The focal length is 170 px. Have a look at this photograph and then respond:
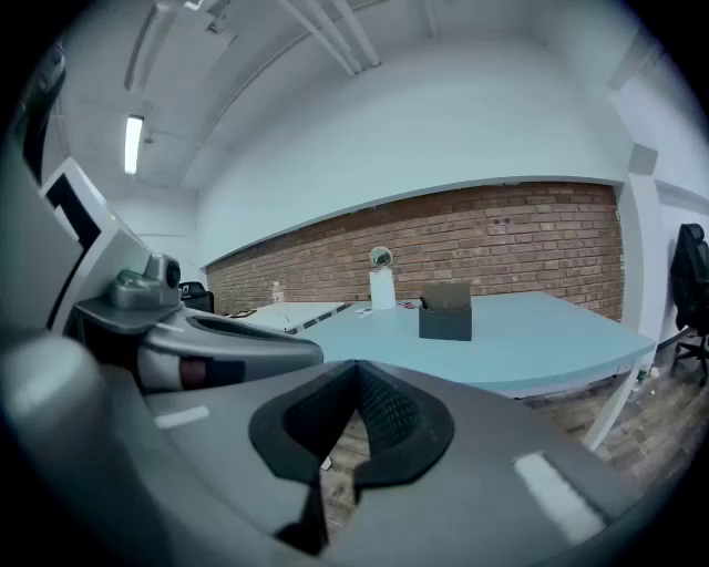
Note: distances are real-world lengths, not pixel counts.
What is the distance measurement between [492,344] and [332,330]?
1.817 ft

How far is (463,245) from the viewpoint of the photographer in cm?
88.9

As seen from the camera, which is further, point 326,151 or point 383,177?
point 326,151

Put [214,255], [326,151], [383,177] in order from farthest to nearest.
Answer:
1. [214,255]
2. [326,151]
3. [383,177]

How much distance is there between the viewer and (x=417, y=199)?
0.979m

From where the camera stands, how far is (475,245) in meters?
0.857

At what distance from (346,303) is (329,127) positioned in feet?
4.623

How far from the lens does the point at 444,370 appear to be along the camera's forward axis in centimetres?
31.6

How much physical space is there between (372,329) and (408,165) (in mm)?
930

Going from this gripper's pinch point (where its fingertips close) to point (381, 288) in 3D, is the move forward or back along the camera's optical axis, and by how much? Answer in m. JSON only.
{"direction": "forward", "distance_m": 0.778}

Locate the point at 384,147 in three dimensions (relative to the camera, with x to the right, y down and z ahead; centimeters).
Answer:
(17.6, -84.4, 89.3)

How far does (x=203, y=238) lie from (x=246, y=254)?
145.6 centimetres

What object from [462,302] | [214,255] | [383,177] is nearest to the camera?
[462,302]

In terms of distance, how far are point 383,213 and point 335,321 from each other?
0.774m

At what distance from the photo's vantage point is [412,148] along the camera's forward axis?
827mm

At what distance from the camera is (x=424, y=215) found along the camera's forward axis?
0.970m

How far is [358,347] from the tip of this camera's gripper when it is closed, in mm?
422

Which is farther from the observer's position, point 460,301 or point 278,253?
point 278,253

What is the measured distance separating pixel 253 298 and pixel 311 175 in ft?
5.120

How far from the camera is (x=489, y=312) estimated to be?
582 mm

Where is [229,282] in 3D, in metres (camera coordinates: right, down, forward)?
(-1.893, 0.040, 2.132)

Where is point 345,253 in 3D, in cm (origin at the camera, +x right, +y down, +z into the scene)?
(-9.2, -20.4, 123.7)

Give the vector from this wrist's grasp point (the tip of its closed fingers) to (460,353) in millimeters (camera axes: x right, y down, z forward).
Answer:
(266, 132, 255)

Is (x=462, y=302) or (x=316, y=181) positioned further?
(x=316, y=181)

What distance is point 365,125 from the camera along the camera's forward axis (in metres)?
0.923

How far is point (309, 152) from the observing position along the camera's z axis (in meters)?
1.135

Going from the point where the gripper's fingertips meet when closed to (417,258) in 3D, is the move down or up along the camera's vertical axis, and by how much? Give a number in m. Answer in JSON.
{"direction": "up", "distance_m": 0.190}
